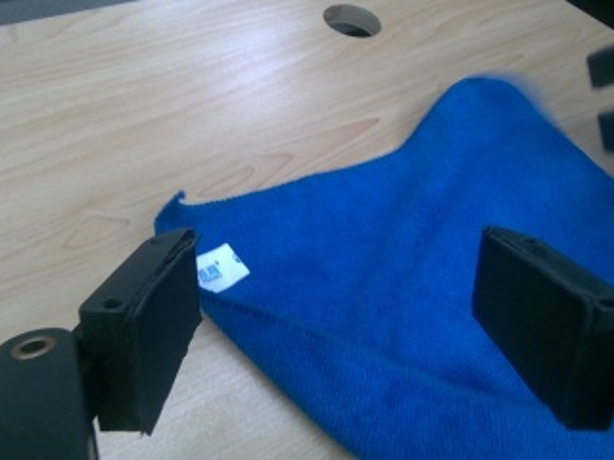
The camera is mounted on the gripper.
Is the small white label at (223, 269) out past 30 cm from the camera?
no
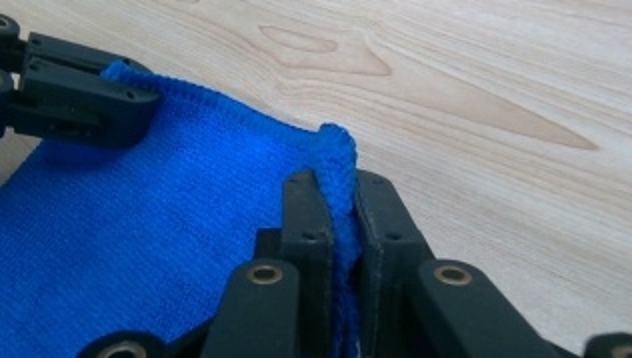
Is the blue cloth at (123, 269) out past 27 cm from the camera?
no
